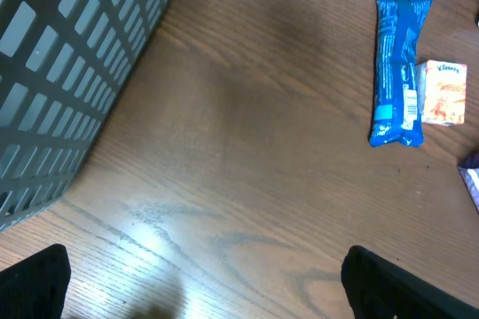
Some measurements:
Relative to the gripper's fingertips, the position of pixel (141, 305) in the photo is lower.
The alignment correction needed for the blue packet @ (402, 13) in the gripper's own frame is 10 in to the right and 3 in up.
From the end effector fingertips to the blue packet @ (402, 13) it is 17 in.
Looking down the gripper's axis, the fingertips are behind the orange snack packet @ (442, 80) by 11 in.
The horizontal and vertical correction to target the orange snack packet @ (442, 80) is 12 in to the right and 0 in up.
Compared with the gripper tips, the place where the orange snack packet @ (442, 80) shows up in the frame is higher.
